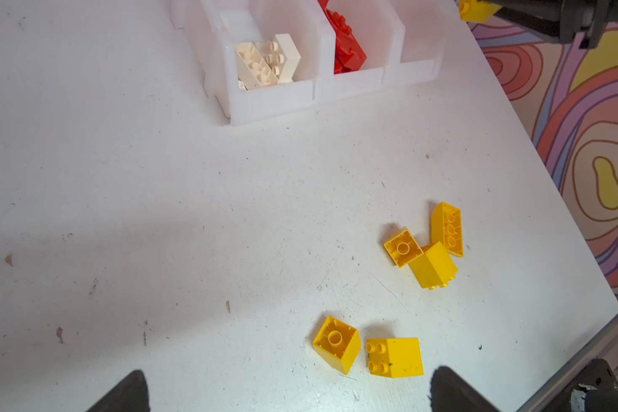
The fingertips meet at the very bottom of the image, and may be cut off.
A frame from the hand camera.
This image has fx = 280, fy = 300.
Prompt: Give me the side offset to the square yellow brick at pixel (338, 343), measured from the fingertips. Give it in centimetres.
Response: 5.2 centimetres to the right to line up with the square yellow brick at pixel (338, 343).

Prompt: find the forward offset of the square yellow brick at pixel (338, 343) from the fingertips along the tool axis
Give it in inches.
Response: 5.2 inches forward.

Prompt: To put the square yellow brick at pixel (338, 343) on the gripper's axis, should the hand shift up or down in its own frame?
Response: In gripper coordinates, the vertical direction toward the square yellow brick at pixel (338, 343) is down.

